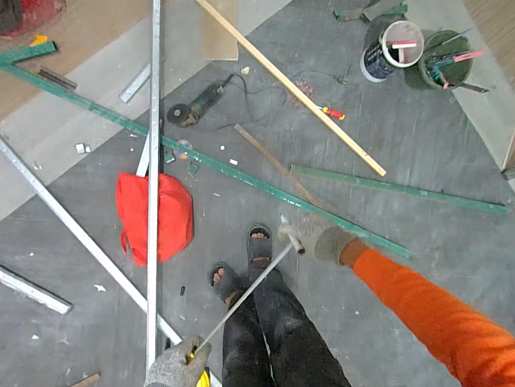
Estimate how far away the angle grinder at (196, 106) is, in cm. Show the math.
Edges: (167, 121), (223, 88)
True size ≈ 27.9 cm
Size in the image = √((223 - 167)² + (121 - 88)²) = 65 px
Focal length ≈ 250 px
Distance from the camera = focal length × true size / size in the image = 250 × 27.9 / 65 = 107.3 cm
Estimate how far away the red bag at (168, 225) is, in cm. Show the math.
Edges: (145, 176), (145, 266)
True size ≈ 38.7 cm
Size in the image = 266 - 176 = 90 px
Distance from the camera = focal length × true size / size in the image = 250 × 38.7 / 90 = 107.5 cm
